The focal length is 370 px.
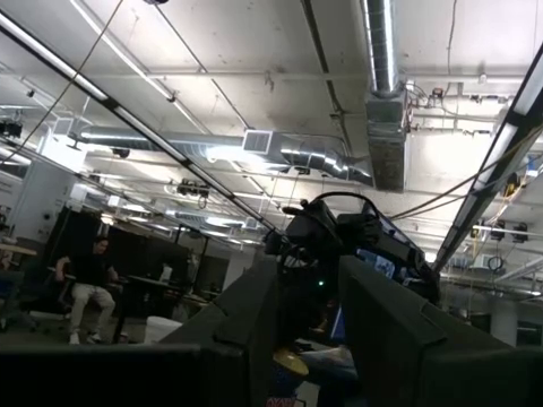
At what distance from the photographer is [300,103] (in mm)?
3432

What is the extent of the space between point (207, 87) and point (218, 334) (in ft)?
12.06

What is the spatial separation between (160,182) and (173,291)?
1.74 metres

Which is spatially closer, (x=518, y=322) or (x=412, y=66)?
(x=412, y=66)

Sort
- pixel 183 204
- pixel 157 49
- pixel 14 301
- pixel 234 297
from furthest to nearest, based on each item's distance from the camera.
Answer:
pixel 183 204, pixel 14 301, pixel 157 49, pixel 234 297

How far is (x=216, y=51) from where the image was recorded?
3034 millimetres

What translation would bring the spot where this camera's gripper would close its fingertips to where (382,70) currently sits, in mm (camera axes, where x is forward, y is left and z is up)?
(2144, -677, 840)

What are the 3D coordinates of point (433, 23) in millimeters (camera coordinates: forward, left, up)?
(2259, -1010, 1122)

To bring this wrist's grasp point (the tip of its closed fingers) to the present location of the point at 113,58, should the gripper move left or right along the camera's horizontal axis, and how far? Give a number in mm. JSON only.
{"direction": "left", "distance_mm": 1474}

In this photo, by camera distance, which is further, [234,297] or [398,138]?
[398,138]

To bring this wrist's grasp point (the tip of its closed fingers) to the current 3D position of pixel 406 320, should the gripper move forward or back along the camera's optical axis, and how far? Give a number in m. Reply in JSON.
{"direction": "back", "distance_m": 0.043}

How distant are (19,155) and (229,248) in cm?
327.4

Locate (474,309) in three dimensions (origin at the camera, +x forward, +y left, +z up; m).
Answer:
(4.943, -2.785, -1.451)

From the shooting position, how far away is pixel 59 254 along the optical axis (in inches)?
165.88

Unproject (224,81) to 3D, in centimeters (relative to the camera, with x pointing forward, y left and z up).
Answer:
(337.3, 43.0, 111.5)

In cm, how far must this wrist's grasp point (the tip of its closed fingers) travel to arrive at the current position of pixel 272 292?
2.5

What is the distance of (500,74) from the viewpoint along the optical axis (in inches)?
97.86

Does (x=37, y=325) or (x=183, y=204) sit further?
(x=183, y=204)

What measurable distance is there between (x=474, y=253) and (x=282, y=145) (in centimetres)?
334.9

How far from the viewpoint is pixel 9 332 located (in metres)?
3.86

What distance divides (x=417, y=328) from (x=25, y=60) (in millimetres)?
4711

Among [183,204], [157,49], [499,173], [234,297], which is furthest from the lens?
[183,204]

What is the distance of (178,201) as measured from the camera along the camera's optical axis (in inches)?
217.34

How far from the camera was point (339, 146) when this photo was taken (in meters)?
3.92

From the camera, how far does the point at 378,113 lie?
8.707 feet

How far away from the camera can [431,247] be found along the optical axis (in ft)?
16.47

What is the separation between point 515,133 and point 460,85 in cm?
77.2
